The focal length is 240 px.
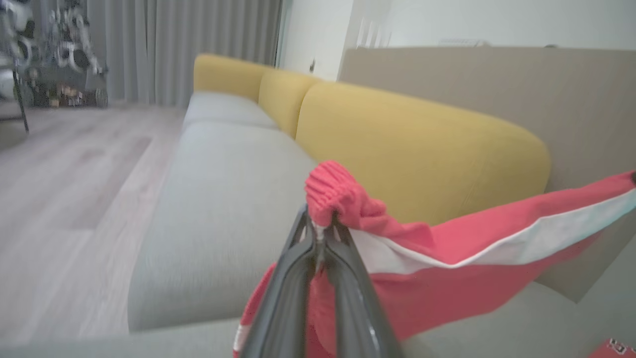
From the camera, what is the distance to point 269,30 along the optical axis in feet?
10.084

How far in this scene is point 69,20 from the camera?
80.44 inches

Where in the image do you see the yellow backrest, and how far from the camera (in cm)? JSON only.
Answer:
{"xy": [407, 149], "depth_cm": 64.7}

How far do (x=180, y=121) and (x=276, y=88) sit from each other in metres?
1.241

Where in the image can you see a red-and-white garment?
(472, 248)

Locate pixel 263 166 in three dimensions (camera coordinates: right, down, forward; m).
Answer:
(-0.184, -0.077, 0.815)

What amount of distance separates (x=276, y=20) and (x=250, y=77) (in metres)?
1.249

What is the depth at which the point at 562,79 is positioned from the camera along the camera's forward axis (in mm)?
585

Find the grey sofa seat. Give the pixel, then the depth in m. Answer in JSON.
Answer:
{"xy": [223, 209], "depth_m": 0.553}

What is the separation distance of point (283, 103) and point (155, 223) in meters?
1.298

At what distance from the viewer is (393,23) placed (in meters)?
1.508

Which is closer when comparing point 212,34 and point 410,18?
point 410,18

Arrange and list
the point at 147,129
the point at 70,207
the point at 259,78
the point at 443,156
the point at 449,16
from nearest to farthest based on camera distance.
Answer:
the point at 443,156 → the point at 70,207 → the point at 449,16 → the point at 147,129 → the point at 259,78

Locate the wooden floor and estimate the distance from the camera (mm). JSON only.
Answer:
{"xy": [65, 189], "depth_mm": 1072}

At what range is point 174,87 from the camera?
2951 mm

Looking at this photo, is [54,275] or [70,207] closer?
[54,275]

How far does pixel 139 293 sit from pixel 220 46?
10.913ft

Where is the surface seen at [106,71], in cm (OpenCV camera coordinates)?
(-211.1, -117.1, 232.0)

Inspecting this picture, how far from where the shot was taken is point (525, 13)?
83.3 centimetres

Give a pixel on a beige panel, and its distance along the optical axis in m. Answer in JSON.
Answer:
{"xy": [472, 84], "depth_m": 0.807}

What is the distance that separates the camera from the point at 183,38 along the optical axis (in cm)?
277.5

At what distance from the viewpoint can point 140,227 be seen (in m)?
0.956
